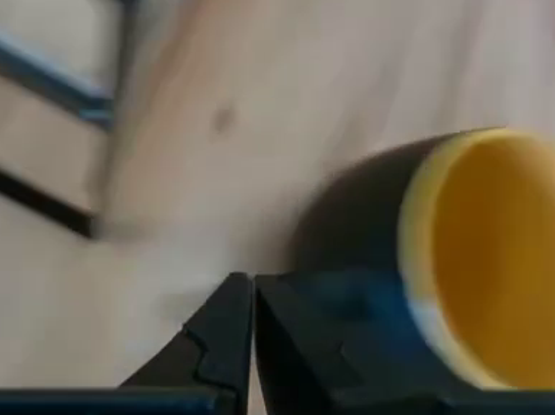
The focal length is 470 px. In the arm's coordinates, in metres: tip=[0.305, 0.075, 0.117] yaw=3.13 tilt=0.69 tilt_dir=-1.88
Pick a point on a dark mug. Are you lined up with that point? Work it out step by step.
Dark mug: pixel (495, 258)
Going straight down, the gripper lands at: (175, 325)
Gap right in the picture ≈ 0.108 m
Gap up in the picture ≈ 0.020 m
Picture right, in the arm's axes = (cos(yaw), sin(yaw)) = (cos(3.13), sin(3.13)) = (-1.000, 0.012)
Picture up, in the arm's axes = (-sin(yaw), cos(yaw)) = (-0.012, -1.000)
Move = gap right × picture right + gap up × picture up = 0.108 × (-1.000, 0.012) + 0.020 × (-0.012, -1.000) = (-0.108, -0.019) m
Target = tip + move = (0.305, 0.075) + (-0.108, -0.019) = (0.197, 0.056) m
Distance to move = √((-0.108)² + (-0.019)²) = 0.110 m
Lined up (within 0.02 m)? 0.110 ≥ 0.02, so no
